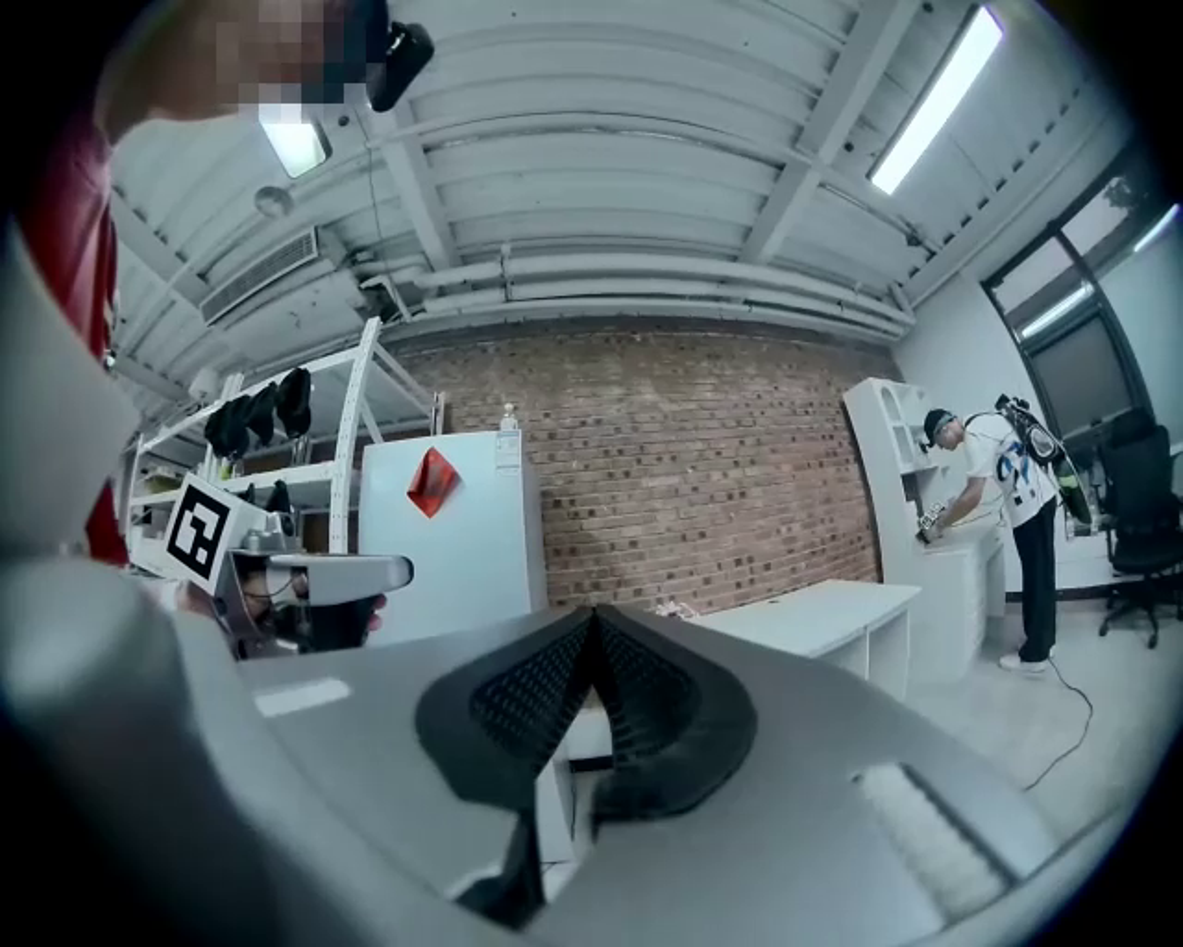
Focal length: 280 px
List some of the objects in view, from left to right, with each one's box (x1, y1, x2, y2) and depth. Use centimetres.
1. white refrigerator: [359, 431, 547, 646]; 67.2 cm
2. red cloth: [407, 448, 458, 518]; 70.8 cm

